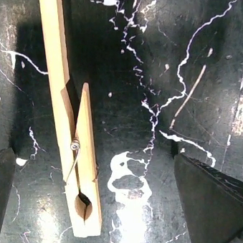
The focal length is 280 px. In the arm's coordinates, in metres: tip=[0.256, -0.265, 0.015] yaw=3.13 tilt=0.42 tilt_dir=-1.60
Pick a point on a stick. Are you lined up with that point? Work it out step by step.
Stick: at (60, 77)
Where the gripper would land: (95, 158)
Error right in the picture ≈ -0.016 m
Error up in the picture ≈ 0.047 m
Picture right, in the arm's axes = (cos(yaw), sin(yaw)) = (cos(3.13), sin(3.13)) = (-1.000, 0.012)
Picture up, in the arm's axes = (-sin(yaw), cos(yaw)) = (-0.012, -1.000)
Move = error right * picture right + error up * picture up = -0.016 * (-1.000, 0.012) + 0.047 * (-0.012, -1.000) = (0.015, -0.047) m
Goal = tip + move = (0.256, -0.265) + (0.015, -0.047) = (0.271, -0.312) m
Distance to move = sqrt(0.015^2 + (-0.047)^2) = 0.049 m
Lined up (within 0.02 m)? 0.049 >= 0.02, so no
